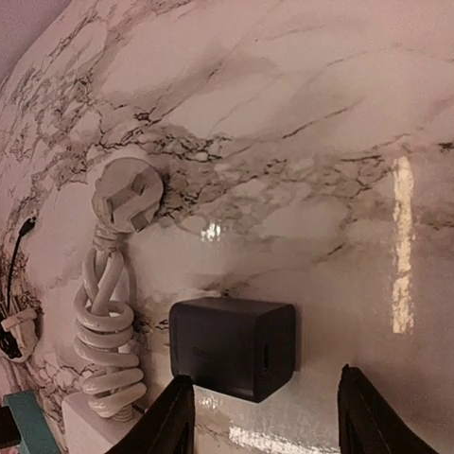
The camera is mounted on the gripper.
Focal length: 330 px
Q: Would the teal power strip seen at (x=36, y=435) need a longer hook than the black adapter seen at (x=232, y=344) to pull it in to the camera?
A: Yes
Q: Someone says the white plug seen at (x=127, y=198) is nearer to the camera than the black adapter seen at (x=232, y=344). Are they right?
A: No
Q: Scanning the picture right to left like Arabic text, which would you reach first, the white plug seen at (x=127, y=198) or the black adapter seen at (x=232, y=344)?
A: The black adapter
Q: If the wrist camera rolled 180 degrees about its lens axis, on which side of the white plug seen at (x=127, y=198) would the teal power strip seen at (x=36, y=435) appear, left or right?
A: Right
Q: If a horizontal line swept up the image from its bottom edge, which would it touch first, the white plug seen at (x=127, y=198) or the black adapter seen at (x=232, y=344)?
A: The black adapter
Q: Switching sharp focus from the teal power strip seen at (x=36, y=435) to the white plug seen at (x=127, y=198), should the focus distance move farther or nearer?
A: Nearer
